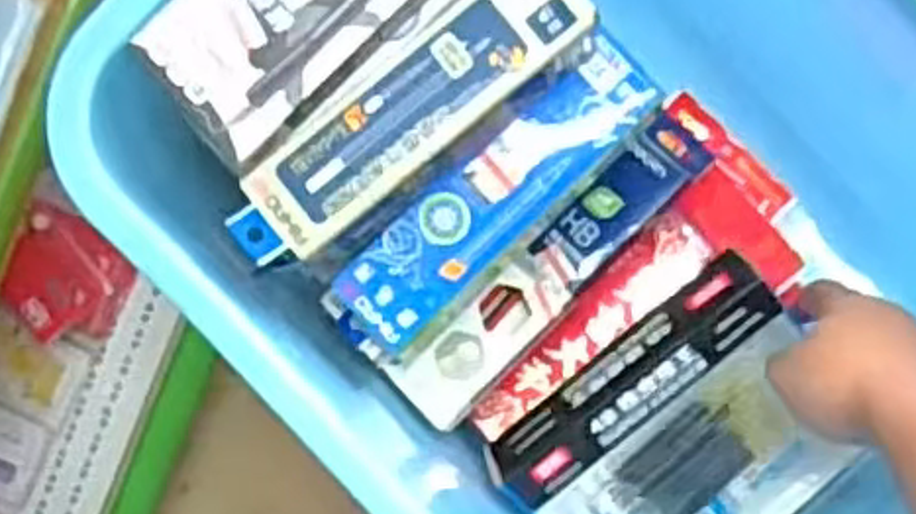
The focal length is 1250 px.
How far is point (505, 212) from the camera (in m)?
0.585
